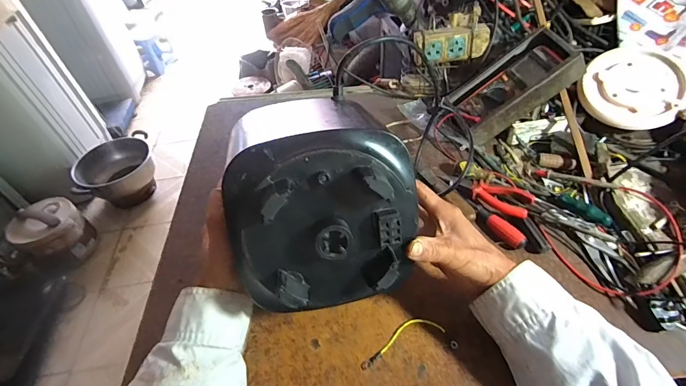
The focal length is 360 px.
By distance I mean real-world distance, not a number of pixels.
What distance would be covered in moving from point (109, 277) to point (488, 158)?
58.06 inches

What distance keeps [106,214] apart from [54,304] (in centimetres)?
42.3

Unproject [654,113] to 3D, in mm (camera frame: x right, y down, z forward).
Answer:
(503, -129, 572)

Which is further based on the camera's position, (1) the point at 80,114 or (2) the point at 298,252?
(1) the point at 80,114

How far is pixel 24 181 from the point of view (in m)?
1.44

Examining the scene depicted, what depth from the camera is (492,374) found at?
1.295 feet

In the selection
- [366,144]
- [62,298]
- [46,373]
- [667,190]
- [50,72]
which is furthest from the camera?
[50,72]

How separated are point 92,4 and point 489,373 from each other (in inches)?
97.69

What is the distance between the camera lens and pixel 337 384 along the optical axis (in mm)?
394

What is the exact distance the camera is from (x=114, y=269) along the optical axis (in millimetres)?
1465

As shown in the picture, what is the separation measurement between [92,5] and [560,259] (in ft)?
8.05

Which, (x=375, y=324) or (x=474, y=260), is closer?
(x=474, y=260)

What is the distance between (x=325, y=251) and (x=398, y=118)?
1.490ft

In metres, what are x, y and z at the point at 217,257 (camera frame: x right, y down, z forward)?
(-0.123, 0.063, 0.359)

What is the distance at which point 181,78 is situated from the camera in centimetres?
250.7

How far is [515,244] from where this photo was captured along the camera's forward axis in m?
0.49

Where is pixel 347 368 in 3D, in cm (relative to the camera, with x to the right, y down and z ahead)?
(0.5, 19.4, 40.4)

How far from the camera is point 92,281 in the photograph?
143.6 cm

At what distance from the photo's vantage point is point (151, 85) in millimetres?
2474

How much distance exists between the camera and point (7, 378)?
1.17 m

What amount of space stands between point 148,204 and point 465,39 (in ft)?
5.19

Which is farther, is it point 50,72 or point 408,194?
point 50,72

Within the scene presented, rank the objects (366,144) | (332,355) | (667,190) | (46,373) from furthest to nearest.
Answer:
(46,373), (667,190), (332,355), (366,144)
